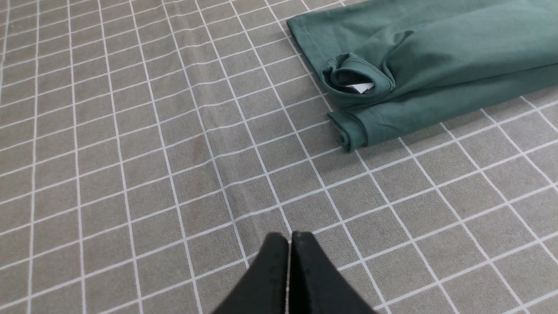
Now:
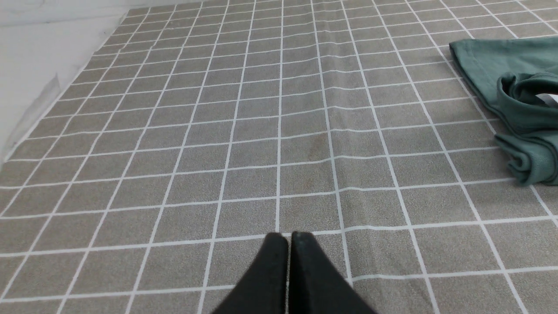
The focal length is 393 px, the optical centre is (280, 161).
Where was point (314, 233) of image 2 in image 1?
[213, 229]
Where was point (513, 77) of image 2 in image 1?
[331, 68]
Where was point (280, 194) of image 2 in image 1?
[179, 202]
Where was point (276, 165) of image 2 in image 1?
[168, 176]
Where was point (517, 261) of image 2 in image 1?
[349, 212]
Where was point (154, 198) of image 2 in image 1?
[70, 234]
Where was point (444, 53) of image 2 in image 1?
[284, 28]
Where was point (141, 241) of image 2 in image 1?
[75, 276]
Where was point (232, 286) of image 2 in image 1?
[161, 290]
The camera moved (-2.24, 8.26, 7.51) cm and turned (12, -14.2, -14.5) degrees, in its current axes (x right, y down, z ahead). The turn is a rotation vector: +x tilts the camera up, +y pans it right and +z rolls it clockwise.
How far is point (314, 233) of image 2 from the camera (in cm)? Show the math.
Match in image 1: (213, 229)
Lens distortion: small
With the camera's turn undone = (213, 229) rotated by (-12, 14.2, 14.5) degrees = (283, 308)
Parallax in y = 308 - 233 = 75 px
Pixels from centre = 308 - 161 = 147 px
Depth = (focal length × move down - pixels from centre × move ahead) / parallax = (393 × 8.26 - 147 × 7.51) / 75 = (3246.18 - 1103.97) / 75 = 2142.21 / 75 = 28.6 cm
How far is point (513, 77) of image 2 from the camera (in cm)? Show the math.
Match in image 1: (331, 68)
Lens distortion: small
With the camera's turn undone = (331, 68) rotated by (-12, 14.2, 14.5) degrees = (445, 177)
Parallax in y = 177 - 77 = 100 px
Pixels from centre = 177 - 161 = 16 px
Depth = (focal length × move down - pixels from centre × move ahead) / parallax = (393 × 8.26 - 16 × 7.51) / 100 = (3246.18 - 120.16) / 100 = 3126.02 / 100 = 31.3 cm
